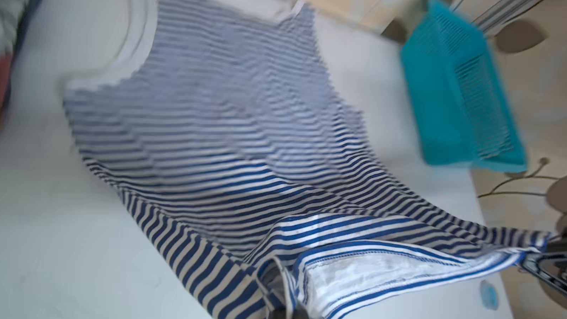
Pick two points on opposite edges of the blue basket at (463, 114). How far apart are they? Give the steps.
Physical size ≈ 31.5 cm
Edge pixels: (426, 15), (478, 167)
Size in the image = √((478 − 426)² + (167 − 15)²) = 161 px
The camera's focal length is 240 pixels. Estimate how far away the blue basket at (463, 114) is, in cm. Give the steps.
Depth = focal length × physical size ÷ size in the image = 240 × 31.5 ÷ 161 = 47.0 cm
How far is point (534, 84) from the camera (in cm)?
55.8
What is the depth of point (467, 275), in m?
0.244
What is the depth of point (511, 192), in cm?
60.2
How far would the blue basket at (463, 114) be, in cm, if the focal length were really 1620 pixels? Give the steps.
Depth = focal length × physical size ÷ size in the image = 1620 × 31.5 ÷ 161 = 317.0 cm
